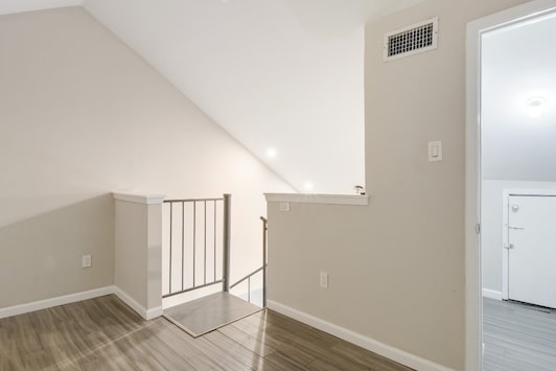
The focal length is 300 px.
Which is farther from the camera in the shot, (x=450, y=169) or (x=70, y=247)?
(x=70, y=247)

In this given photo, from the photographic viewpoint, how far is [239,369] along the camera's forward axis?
78.2 inches

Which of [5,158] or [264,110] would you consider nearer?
[5,158]

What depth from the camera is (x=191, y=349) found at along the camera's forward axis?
7.33 ft

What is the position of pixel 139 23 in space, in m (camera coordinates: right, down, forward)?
(-1.45, -1.70, 3.18)

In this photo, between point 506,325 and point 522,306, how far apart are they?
2.08 feet

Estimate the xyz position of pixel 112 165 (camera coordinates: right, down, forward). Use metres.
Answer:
(-1.84, -0.22, 3.42)

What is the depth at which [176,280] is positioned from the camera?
4.10 meters

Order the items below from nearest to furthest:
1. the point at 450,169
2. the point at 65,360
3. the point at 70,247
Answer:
the point at 450,169 → the point at 65,360 → the point at 70,247

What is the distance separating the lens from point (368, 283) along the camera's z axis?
7.15ft

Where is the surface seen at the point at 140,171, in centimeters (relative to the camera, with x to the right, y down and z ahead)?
(-164, -16, 366)

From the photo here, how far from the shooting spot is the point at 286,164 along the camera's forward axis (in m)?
4.79

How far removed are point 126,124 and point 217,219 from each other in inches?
70.1

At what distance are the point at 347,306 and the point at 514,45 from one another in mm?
2342

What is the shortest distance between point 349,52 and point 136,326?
292cm

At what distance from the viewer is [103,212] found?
3.35m

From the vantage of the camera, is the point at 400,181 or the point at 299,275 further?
the point at 299,275

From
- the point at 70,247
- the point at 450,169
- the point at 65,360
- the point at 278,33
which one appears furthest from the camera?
the point at 70,247

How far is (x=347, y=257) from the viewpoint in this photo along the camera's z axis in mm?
2286

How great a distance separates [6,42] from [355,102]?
10.7ft

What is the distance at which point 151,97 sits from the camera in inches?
147

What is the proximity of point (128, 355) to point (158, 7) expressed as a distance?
3.00 meters

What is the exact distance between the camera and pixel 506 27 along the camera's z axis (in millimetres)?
1625
